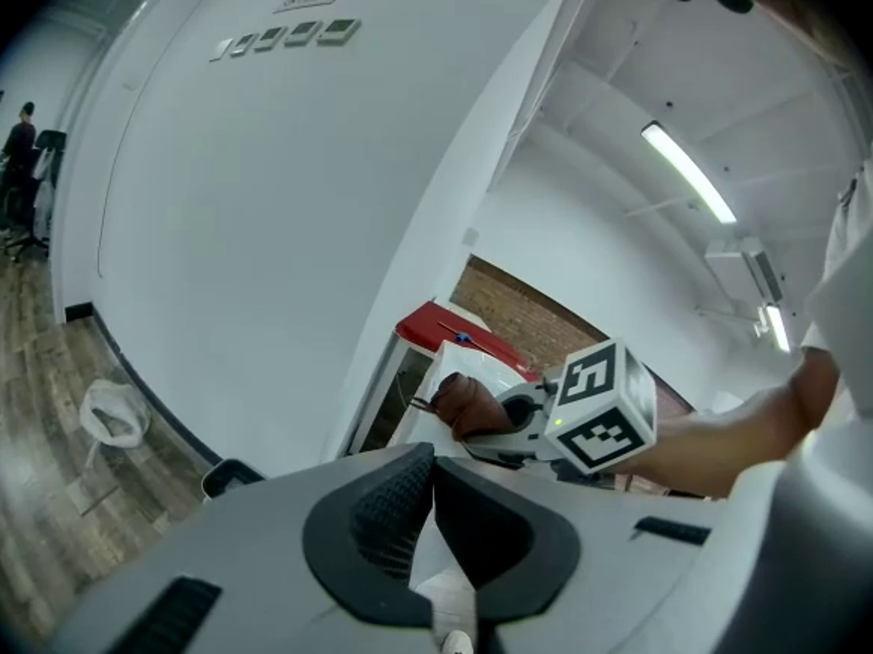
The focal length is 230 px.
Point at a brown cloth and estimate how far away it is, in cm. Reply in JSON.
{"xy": [463, 402], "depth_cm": 23.8}
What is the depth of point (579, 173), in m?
2.162
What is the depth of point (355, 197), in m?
0.359
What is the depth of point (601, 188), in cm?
216.9
